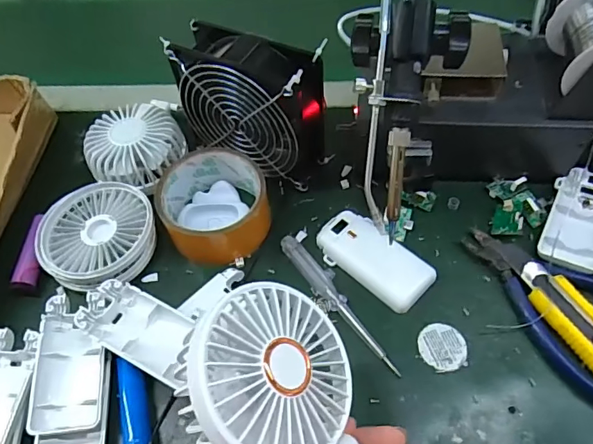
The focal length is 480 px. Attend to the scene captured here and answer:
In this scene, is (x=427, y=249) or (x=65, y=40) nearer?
(x=427, y=249)

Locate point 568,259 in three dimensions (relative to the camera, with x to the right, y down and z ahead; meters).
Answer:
(0.202, 0.028, 0.354)

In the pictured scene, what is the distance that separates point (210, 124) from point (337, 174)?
0.121 metres

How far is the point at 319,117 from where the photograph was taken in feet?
1.296

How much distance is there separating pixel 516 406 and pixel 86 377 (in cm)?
29.4

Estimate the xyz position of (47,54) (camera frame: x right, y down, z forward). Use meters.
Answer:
(-0.496, -0.334, 0.947)

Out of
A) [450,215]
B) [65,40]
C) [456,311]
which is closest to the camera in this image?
[456,311]

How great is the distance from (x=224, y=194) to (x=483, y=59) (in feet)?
0.775

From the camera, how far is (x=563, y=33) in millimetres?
356

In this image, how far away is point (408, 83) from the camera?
262 millimetres

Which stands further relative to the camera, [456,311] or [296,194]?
[296,194]

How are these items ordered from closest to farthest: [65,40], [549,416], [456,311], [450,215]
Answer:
[549,416] < [456,311] < [450,215] < [65,40]

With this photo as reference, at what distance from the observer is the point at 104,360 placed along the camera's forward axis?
0.329 m

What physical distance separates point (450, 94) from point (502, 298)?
162 millimetres

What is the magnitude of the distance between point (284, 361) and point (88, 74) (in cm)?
96.7

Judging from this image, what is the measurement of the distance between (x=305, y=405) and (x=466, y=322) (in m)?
0.173

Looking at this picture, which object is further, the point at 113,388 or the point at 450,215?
the point at 450,215

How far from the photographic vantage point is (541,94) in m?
0.366

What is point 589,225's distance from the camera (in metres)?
0.368

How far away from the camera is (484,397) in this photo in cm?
32.0

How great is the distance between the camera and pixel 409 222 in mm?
390

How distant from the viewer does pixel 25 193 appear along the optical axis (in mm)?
449

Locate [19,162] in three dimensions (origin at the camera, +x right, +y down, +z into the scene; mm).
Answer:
(-244, -52, 419)
